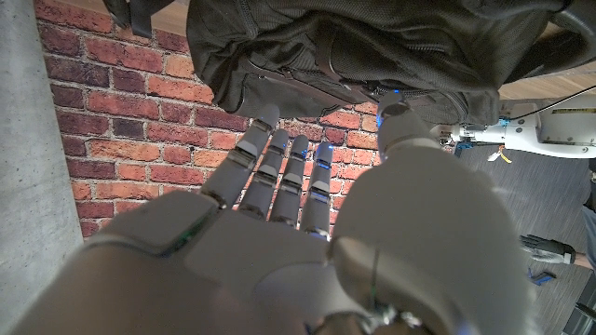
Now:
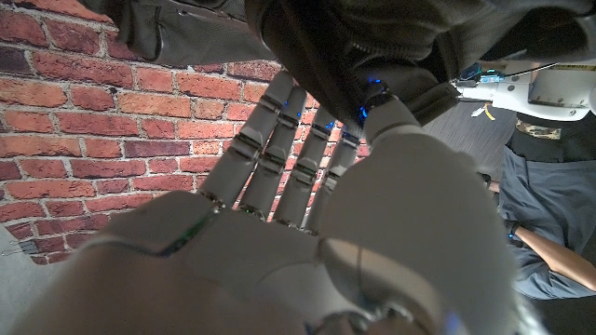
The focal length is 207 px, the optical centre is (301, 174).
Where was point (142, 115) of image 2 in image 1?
[209, 168]
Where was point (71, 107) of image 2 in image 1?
[161, 161]
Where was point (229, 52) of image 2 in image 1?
[286, 108]
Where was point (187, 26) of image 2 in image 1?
[261, 89]
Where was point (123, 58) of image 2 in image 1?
[203, 125]
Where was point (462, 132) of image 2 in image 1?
[524, 193]
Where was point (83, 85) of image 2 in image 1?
[173, 145]
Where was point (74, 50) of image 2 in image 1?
[173, 121]
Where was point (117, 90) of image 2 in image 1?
[195, 148]
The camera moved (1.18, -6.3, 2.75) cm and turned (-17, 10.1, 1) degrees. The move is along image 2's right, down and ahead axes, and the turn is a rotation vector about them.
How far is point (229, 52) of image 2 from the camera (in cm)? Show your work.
Same point in image 1: (286, 108)
Lens distortion: small, but non-square pixels can throw off triangulation
Depth ~ 36.5 cm
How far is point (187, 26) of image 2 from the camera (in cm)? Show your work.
Same point in image 1: (261, 89)
Lens distortion: small, but non-square pixels can throw off triangulation
Depth ~ 25.6 cm
